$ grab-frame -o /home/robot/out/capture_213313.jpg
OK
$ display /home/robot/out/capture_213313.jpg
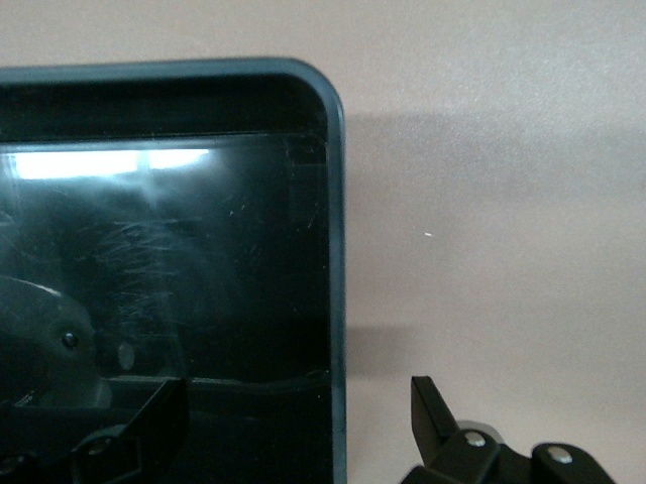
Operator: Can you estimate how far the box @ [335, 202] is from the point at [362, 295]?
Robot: 5.2 cm
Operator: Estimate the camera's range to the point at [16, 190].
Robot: 19.9 cm
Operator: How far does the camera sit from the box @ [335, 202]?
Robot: 18.4 cm
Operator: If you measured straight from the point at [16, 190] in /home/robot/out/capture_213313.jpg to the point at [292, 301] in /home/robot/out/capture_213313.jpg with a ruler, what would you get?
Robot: 15.3 cm
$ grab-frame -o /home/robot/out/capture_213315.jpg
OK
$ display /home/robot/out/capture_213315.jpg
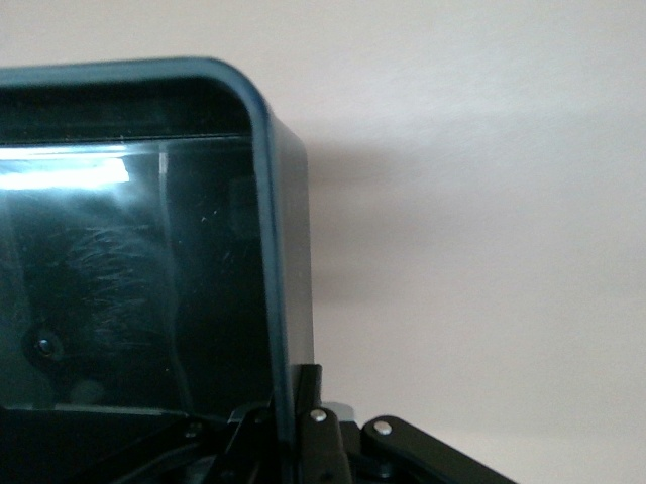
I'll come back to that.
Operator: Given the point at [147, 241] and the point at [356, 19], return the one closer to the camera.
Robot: the point at [147, 241]
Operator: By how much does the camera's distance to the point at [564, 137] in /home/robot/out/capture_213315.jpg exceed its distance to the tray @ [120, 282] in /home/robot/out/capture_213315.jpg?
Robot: 8.3 cm
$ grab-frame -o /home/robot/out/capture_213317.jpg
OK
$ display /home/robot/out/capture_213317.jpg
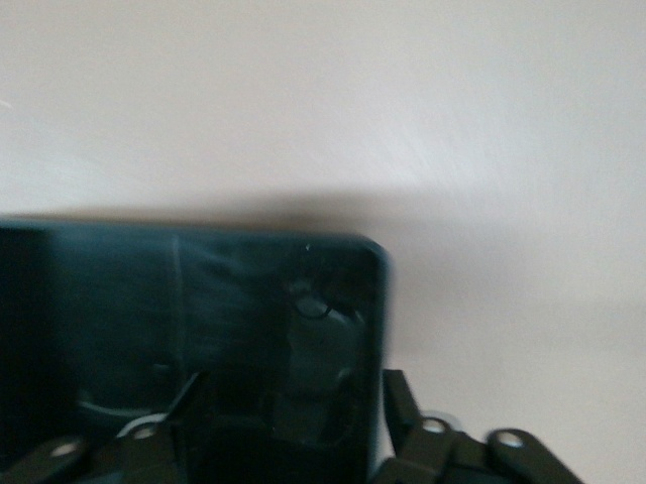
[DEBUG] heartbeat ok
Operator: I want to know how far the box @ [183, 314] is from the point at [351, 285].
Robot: 11.5 cm
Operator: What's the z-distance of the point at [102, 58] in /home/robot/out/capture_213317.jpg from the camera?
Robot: 26.8 cm
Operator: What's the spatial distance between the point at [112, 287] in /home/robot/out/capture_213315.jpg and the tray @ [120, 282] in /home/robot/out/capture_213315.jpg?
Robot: 0.6 cm
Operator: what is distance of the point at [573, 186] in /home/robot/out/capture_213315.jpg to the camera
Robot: 28.7 cm
